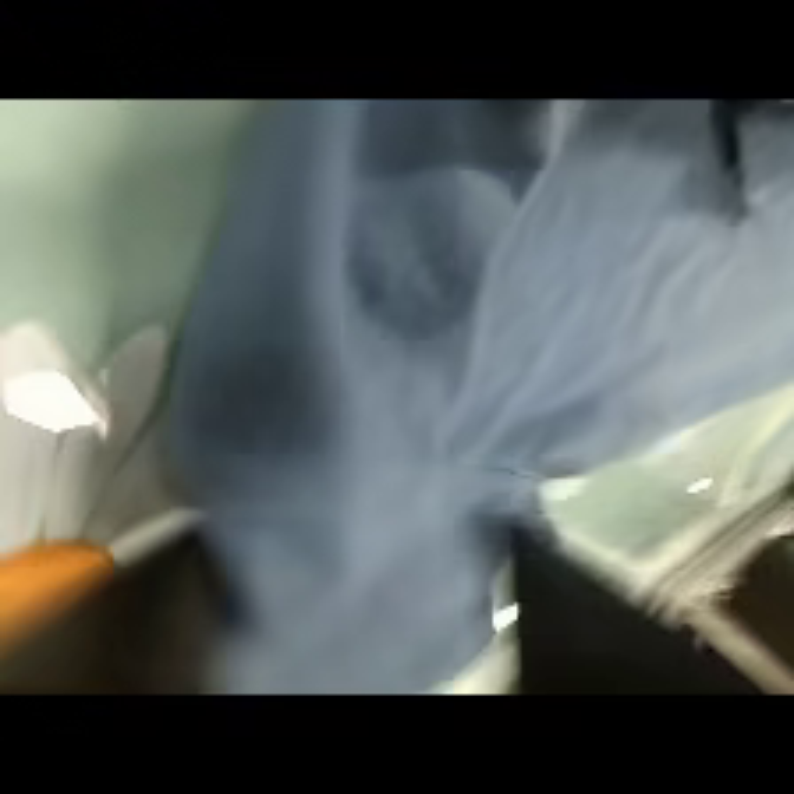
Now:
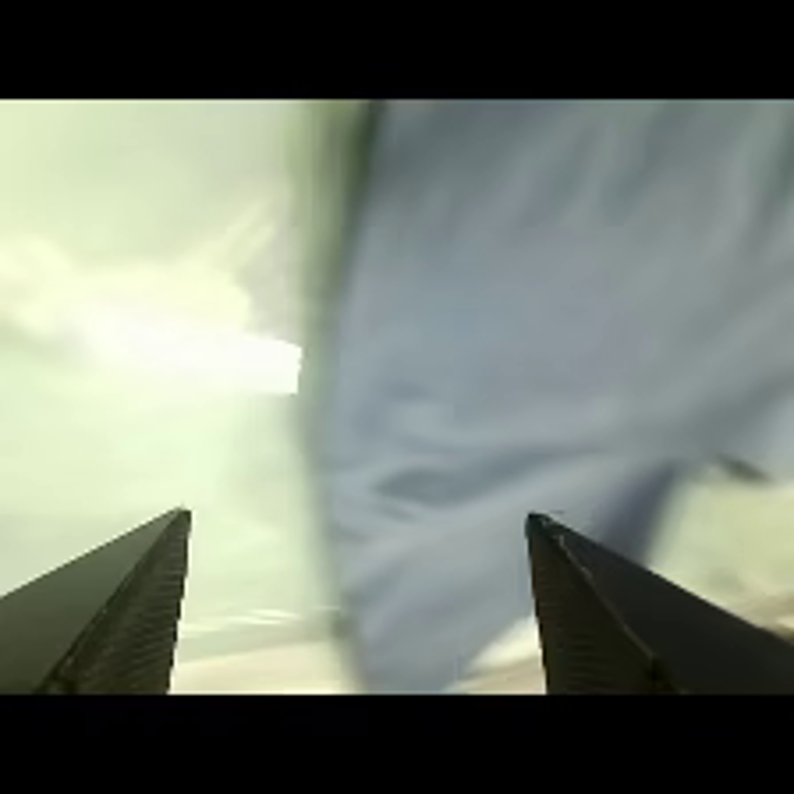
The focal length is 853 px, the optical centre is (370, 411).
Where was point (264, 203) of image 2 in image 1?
out of view
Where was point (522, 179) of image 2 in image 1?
out of view
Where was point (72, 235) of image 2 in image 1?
out of view
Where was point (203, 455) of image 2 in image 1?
out of view
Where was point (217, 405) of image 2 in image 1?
out of view
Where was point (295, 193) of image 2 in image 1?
out of view
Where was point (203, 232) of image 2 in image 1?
out of view
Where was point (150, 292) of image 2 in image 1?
out of view
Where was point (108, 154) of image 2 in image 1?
out of view
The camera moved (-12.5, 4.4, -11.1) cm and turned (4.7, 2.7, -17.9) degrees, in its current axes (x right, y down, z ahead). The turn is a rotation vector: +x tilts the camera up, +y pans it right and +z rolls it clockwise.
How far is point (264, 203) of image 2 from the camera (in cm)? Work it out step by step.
Match in image 1: out of view, so can't triangulate
Depth ≈ 17.5 cm
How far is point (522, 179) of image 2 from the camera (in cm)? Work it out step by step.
Match in image 1: out of view, so can't triangulate
Depth ≈ 20.5 cm
